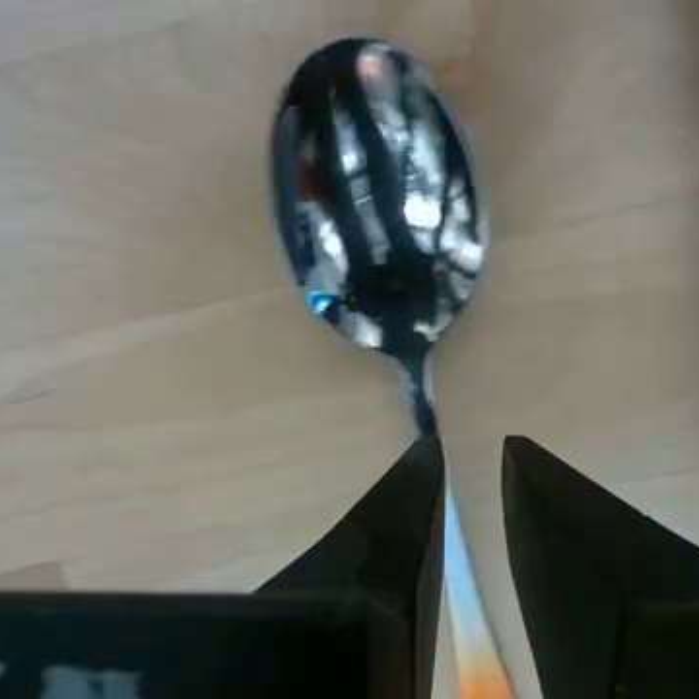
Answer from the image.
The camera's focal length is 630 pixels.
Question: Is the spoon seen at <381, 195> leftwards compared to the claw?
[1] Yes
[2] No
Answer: 1

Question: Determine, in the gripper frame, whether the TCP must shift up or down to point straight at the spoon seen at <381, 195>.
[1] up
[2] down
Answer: 1

